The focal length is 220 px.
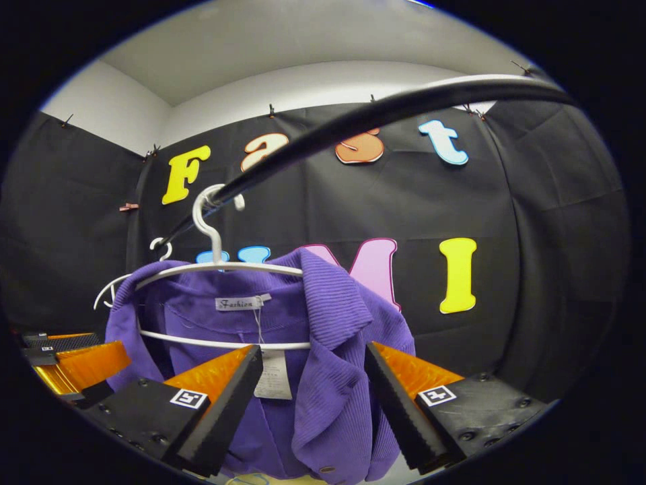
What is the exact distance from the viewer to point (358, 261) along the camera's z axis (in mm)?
675

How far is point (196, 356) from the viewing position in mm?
191

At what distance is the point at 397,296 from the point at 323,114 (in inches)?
36.33

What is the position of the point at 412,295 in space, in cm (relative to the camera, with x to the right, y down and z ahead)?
(29.1, 19.1, 63.6)

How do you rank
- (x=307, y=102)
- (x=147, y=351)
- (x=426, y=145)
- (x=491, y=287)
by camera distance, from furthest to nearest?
1. (x=307, y=102)
2. (x=426, y=145)
3. (x=491, y=287)
4. (x=147, y=351)

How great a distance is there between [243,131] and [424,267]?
101.1 centimetres

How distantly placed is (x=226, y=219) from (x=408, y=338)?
30.30 inches

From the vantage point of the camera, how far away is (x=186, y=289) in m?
0.203

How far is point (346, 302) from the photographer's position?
0.183m

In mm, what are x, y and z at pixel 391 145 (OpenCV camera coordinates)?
(280, -442, 758)

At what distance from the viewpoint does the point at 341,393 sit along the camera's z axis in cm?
13.7

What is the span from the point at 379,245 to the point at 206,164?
841 millimetres

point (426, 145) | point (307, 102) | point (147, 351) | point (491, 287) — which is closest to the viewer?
point (147, 351)

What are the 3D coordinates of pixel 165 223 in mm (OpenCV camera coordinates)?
(-716, -106, 784)

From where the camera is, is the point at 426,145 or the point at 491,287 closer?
the point at 491,287

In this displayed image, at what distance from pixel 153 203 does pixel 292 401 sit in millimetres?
1105

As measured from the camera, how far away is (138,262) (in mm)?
766

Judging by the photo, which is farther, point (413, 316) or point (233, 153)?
point (233, 153)

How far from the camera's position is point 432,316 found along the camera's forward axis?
2.023 feet

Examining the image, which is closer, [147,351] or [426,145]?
[147,351]

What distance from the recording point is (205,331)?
19.8 centimetres

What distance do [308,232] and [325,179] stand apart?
23.3cm

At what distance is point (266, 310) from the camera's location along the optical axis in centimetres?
20.9
